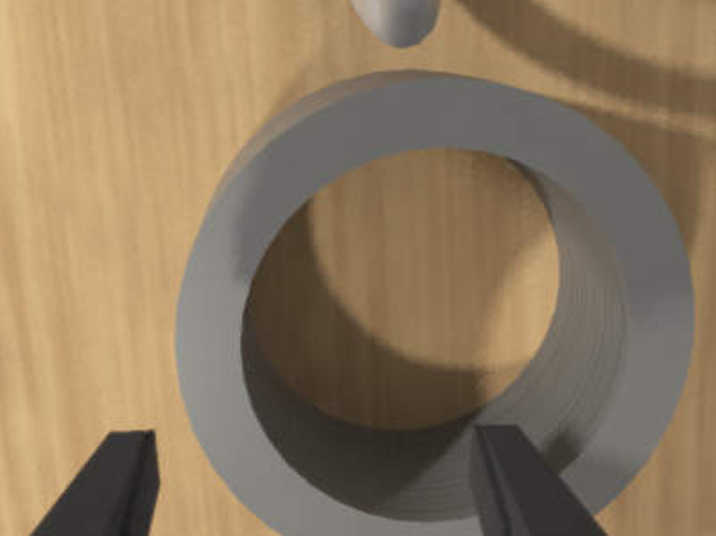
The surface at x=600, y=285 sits 8 in from the camera.
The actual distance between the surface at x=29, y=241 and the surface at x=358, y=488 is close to 4 in.
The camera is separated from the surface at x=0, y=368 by 9 in.
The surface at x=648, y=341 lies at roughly 7 in from the camera.
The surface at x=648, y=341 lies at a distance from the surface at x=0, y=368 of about 6 in.
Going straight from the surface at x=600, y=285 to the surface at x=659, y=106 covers 2 in.
